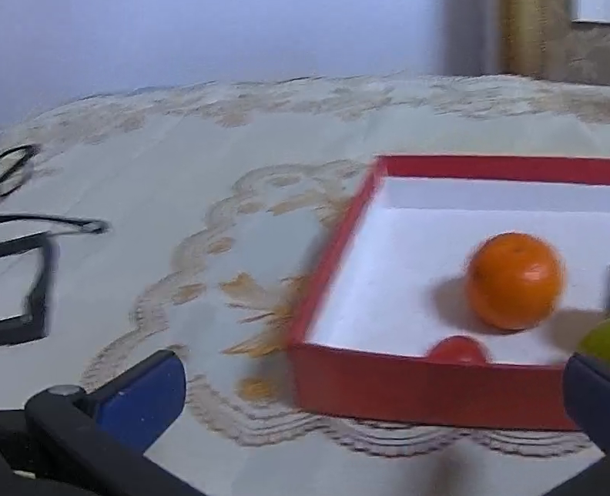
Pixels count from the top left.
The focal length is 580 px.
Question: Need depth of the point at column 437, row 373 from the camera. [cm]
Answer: 18.1cm.

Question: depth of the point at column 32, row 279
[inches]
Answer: 12.6in.

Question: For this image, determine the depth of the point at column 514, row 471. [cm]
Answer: 17.2cm.

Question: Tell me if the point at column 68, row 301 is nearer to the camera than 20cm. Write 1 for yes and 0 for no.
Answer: 0

